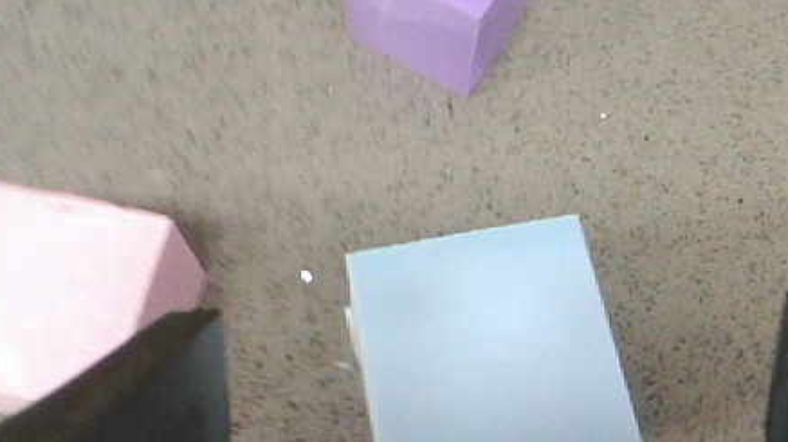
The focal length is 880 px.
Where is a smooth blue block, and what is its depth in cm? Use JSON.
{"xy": [494, 386], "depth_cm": 20.2}
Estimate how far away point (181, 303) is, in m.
0.30
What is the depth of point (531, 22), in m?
0.39
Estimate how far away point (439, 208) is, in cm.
34.8
